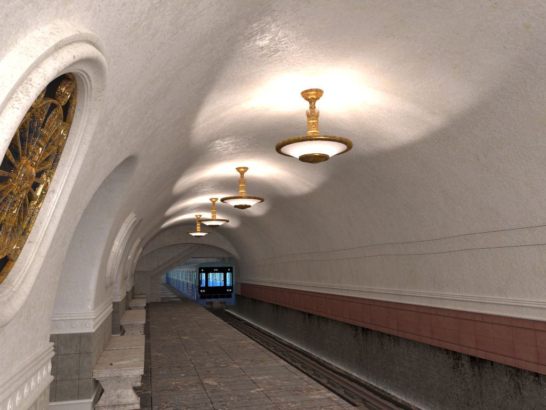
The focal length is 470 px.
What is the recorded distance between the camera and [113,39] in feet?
7.14

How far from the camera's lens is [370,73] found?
18.5 feet

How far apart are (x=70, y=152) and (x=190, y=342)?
9.69 metres

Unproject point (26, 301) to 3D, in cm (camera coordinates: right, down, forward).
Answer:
(-129, 51, 249)

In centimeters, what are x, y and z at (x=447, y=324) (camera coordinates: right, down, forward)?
(296, 203, 805)

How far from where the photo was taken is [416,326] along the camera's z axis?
8968 millimetres

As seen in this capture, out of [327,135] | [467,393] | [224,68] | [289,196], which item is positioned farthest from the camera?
[289,196]

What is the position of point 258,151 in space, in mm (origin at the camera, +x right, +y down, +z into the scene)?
(-282, -1057, 9421)

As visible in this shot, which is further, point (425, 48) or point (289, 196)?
point (289, 196)

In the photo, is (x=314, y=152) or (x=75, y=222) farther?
(x=314, y=152)

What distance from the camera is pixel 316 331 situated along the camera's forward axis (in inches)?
569

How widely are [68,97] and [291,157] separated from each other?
779 cm

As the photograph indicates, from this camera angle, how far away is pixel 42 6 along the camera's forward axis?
4.68ft

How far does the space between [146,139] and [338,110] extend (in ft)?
10.7

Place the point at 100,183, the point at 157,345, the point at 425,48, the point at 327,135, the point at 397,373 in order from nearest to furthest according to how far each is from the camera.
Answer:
the point at 100,183 → the point at 425,48 → the point at 327,135 → the point at 397,373 → the point at 157,345

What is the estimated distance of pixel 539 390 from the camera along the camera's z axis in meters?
6.26

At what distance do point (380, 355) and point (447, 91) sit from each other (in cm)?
681

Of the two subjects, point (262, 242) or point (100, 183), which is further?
point (262, 242)

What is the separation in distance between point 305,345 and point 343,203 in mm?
6844

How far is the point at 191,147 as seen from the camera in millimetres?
7225

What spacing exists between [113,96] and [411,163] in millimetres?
5661

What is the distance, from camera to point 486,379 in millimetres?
7243

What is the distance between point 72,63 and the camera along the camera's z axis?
5.20ft
